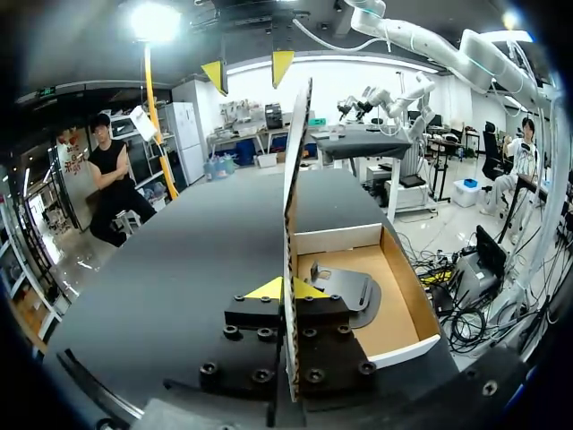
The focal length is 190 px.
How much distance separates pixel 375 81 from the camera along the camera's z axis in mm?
3666

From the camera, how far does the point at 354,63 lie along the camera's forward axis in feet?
11.51

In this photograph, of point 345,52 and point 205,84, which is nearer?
point 345,52

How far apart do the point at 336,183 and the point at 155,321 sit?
552 mm

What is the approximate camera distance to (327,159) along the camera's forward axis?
1354 millimetres

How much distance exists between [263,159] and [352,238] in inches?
159.43

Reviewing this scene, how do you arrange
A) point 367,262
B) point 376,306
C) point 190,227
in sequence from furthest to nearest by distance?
point 190,227, point 367,262, point 376,306

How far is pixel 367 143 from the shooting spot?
1.19 metres

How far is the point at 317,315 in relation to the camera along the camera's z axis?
0.07m

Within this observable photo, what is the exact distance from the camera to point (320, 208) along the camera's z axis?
419 mm

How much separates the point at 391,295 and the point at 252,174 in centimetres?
373.8

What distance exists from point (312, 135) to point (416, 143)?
3.566 feet

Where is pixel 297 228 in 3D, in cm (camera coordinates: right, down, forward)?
(1.8, 3.5, 36.0)

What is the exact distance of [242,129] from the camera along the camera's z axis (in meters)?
4.39

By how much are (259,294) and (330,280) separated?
0.14 meters

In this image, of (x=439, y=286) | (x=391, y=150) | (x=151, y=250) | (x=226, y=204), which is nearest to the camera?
(x=151, y=250)

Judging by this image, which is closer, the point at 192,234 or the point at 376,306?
the point at 376,306

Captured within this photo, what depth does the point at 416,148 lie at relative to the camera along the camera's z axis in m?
1.53

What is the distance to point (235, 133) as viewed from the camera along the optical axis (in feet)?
14.16

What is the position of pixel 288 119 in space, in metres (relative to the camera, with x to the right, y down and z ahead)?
(0.016, -2.257, 4.313)

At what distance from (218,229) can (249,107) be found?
4.84 m

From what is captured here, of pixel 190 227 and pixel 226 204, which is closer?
pixel 190 227

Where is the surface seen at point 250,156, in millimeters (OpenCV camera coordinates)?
(-914, -1313, 4383)
